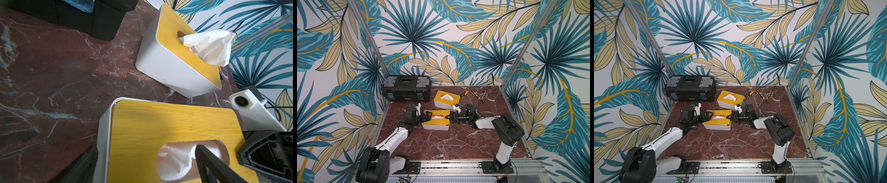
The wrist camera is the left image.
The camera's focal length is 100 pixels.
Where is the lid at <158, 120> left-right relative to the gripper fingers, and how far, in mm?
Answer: 14 millimetres to the right, roughly.
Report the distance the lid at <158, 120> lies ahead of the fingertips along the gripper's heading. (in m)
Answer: 0.032 metres ahead.
